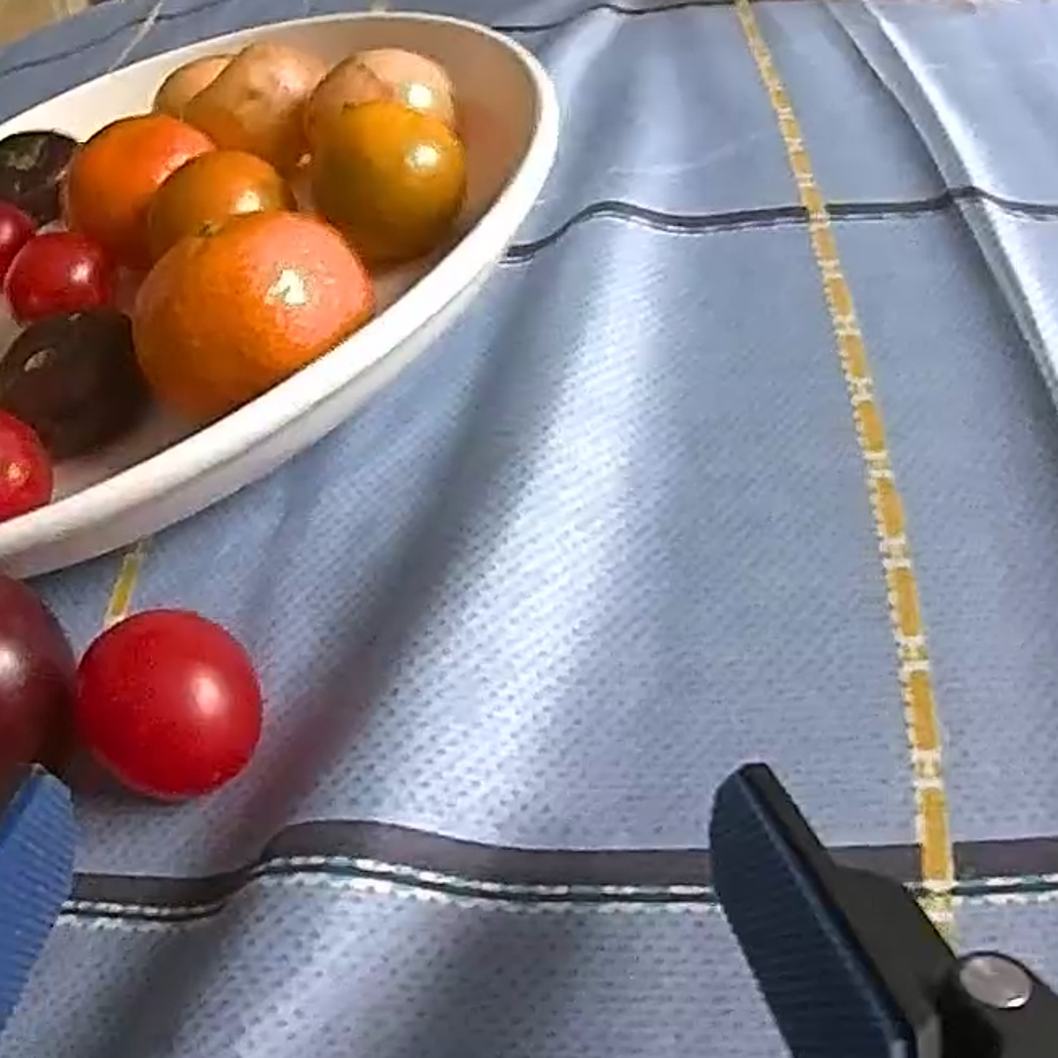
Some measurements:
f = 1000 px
If a marble started at the red tomato near (165, 696) and rolled straight toward the right edge of the photo, would it cross the photo's centre line? -> yes
A guess about which side of the dark purple fruit near (67, 375) the large orange near (246, 302) is on turned out correct. Which side was guessed, right or left? -> right
If one person said the dark purple fruit near (67, 375) is left of the large orange near (246, 302) and another said the large orange near (246, 302) is left of the dark purple fruit near (67, 375), which claim would be wrong, the second claim or the first claim? -> the second claim
